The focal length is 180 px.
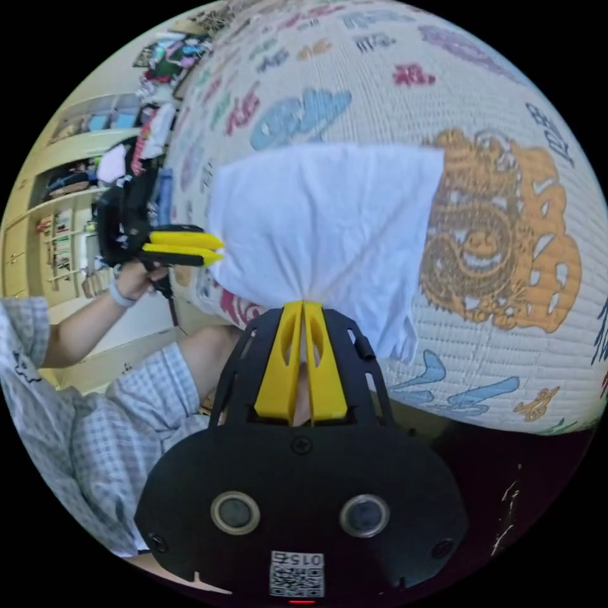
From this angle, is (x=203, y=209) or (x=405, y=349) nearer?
(x=405, y=349)

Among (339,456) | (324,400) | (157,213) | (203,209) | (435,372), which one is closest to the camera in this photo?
(339,456)

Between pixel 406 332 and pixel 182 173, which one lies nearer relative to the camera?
pixel 406 332

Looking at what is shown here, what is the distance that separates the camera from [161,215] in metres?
0.449

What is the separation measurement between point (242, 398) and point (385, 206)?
0.501ft

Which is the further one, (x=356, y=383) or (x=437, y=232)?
(x=437, y=232)

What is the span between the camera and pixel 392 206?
113 millimetres

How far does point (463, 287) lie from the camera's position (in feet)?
0.332

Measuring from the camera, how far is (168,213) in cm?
46.5

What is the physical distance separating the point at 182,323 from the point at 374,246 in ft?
9.413

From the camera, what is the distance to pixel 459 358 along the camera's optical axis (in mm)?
110

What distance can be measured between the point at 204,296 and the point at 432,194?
0.415m

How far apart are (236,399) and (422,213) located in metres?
0.160

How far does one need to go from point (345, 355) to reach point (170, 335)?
2.923 metres

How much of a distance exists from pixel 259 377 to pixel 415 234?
13.8cm

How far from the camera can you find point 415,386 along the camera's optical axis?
0.467 ft

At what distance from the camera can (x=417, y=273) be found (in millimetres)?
121

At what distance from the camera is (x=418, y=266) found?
11.9 cm

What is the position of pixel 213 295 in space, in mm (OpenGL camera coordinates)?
(-180, 29, -325)

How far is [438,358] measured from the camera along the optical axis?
0.398 feet

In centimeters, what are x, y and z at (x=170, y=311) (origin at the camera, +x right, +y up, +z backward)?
(-211.9, -1.6, -236.1)

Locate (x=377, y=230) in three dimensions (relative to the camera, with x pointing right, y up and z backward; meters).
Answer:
(0.056, 0.062, -0.125)

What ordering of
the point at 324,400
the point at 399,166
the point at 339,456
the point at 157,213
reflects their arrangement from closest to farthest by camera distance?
the point at 339,456 < the point at 324,400 < the point at 399,166 < the point at 157,213
